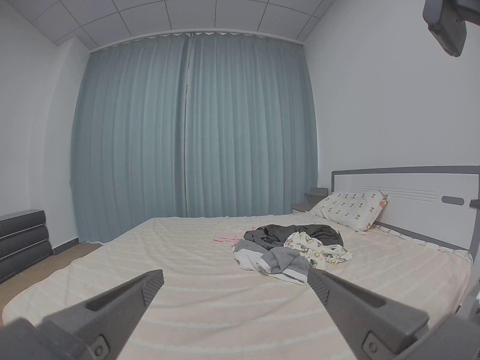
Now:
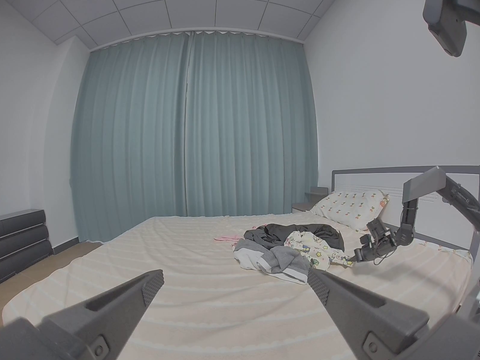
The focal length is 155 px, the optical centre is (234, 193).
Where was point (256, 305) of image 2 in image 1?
[255, 305]
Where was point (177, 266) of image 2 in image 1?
[176, 267]
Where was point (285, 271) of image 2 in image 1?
[285, 272]
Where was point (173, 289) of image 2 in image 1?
[173, 289]
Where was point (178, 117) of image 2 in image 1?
[178, 118]
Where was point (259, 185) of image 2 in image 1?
[259, 186]
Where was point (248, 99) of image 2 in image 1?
[248, 100]
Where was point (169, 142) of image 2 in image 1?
[169, 143]
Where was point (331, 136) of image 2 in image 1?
[330, 137]
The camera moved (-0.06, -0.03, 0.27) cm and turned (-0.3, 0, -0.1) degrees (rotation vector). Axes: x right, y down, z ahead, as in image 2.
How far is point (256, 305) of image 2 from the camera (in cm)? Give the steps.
Same point in image 1: (255, 305)
Lens distortion: too large to triangulate
Estimated depth ~ 38.5 cm
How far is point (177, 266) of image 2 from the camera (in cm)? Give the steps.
Same point in image 1: (176, 267)
Lens distortion: too large to triangulate
Estimated depth ~ 59.4 cm
